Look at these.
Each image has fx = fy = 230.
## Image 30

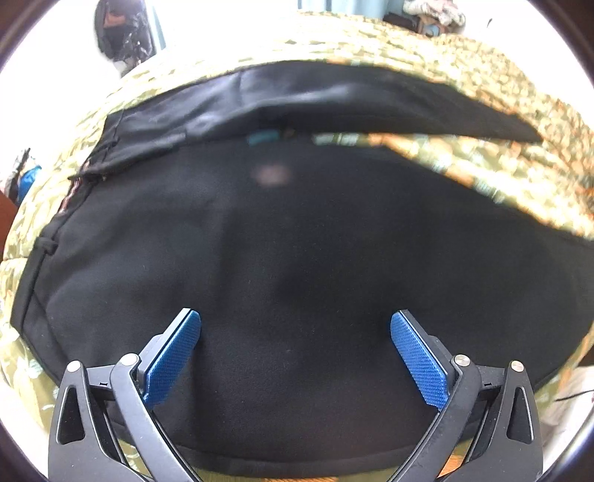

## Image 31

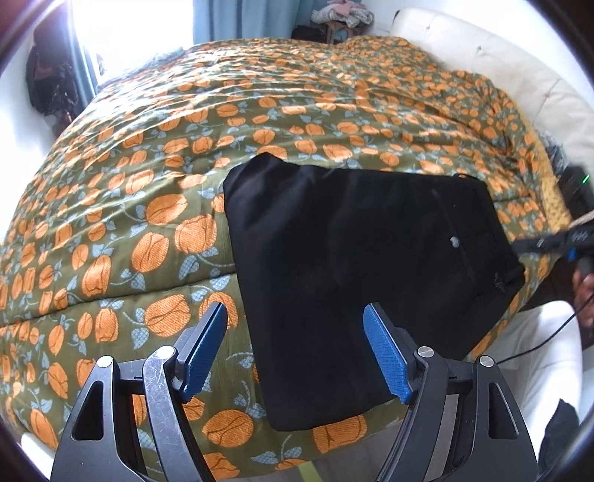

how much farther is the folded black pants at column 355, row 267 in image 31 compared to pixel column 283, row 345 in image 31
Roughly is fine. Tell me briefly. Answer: Roughly 36 millimeters farther from the camera.
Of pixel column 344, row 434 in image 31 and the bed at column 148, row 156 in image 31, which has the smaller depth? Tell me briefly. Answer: That's pixel column 344, row 434 in image 31.
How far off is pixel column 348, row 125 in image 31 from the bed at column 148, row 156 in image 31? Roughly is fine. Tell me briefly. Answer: Just about 365 millimeters.
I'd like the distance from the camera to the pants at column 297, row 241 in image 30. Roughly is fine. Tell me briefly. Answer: Roughly 123 millimeters from the viewpoint.
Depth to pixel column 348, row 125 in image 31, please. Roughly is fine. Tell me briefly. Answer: About 390 millimeters from the camera.
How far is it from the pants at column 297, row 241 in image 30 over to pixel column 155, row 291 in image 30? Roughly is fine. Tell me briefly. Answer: Approximately 85 millimeters.
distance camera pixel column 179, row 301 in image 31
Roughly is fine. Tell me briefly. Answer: Depth: 182 millimeters.
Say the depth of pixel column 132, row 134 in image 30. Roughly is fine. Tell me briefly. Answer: Its depth is about 198 millimeters.
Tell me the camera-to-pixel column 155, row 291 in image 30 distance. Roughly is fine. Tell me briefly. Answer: Estimated at 111 millimeters.
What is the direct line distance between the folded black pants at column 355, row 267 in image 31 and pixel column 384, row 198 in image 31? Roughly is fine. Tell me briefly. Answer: That's roughly 85 millimeters.
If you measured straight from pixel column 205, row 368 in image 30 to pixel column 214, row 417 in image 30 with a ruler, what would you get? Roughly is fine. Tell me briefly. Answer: About 25 millimeters, straight-line.
